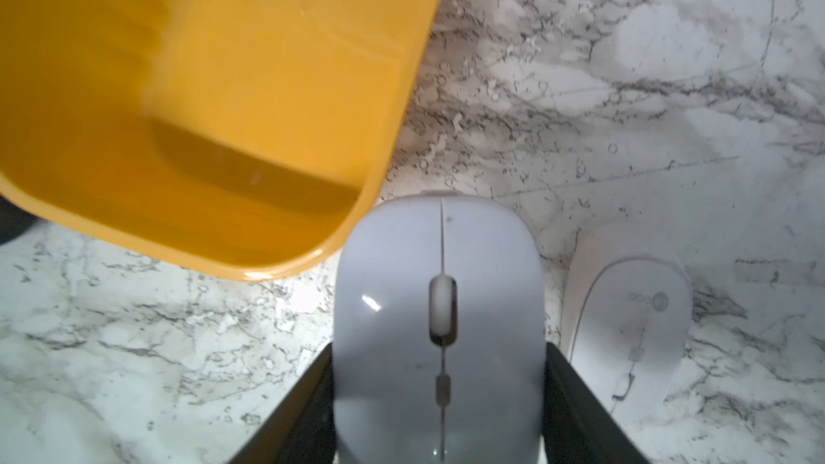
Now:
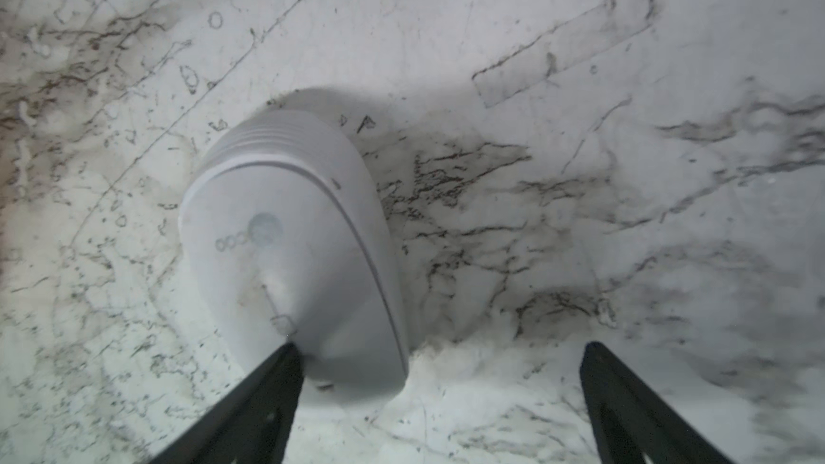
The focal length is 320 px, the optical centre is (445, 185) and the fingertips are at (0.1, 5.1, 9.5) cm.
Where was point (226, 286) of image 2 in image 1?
[618, 317]
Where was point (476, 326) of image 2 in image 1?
[678, 396]
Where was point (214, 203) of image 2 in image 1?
[638, 273]
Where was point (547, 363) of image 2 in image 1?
[708, 436]
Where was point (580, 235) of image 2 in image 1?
[754, 372]
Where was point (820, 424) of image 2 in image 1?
out of view
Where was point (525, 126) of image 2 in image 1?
[750, 300]
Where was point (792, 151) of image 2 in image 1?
out of view
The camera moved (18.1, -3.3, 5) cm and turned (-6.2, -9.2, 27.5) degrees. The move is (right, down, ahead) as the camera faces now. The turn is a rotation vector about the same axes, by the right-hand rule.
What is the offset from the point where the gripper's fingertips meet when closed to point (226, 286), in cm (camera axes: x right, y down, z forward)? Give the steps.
In image 1: (618, 317)
Lens distortion: small
Corrected for the turn = (618, 317) rotated by (6.2, 9.2, -27.5) degrees = (723, 178)
Parallax in x = 723 - 226 = 497 px
Pixels from centre = 723 - 445 = 278 px
Depth = (focal length × move right - pixels from centre × move ahead) / parallax = (320 × 18.1 - 278 × 5) / 497 = (5792 - 1390) / 497 = 4402 / 497 = 8.9 cm
Right of the camera ≈ -6.1 cm
Down from the camera ≈ 2.6 cm
Offset = (right, down, depth) - fingertips = (-6.1, 2.6, 8.9) - (0.1, 5.1, 9.5) = (-6.2, -2.5, -0.6) cm
Would closing now pinch that exact spot? no
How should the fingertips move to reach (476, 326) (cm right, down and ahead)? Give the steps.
In image 1: (678, 396)
Lens distortion: small
Corrected for the turn = (678, 396) rotated by (6.2, 9.2, -27.5) degrees = (829, 225)
Parallax in x = 829 - 476 = 353 px
Pixels from centre = 829 - 445 = 384 px
Depth = (focal length × move right - pixels from centre × move ahead) / parallax = (320 × 18.1 - 384 × 5) / 353 = (5792 - 1920) / 353 = 3872 / 353 = 11.0 cm
Right of the camera ≈ 1.1 cm
Down from the camera ≈ 4.5 cm
Offset = (right, down, depth) - fingertips = (1.1, 4.5, 11.0) - (0.1, 5.1, 9.5) = (1.0, -0.6, 1.5) cm
Would closing now pinch that exact spot? no
